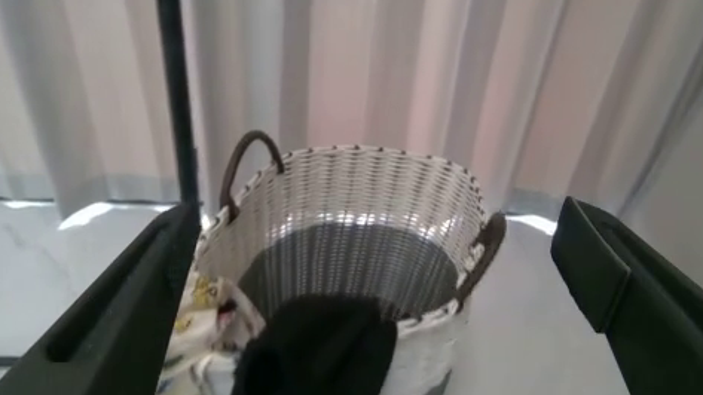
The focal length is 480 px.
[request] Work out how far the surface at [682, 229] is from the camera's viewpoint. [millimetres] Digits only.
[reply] 1032
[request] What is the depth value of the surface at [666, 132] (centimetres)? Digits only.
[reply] 126
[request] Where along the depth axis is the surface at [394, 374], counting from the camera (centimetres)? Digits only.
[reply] 47
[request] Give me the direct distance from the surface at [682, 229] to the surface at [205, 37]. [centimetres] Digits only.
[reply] 113
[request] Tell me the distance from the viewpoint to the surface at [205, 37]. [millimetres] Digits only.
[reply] 1113
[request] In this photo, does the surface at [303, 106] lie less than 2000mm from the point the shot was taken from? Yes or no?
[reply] yes
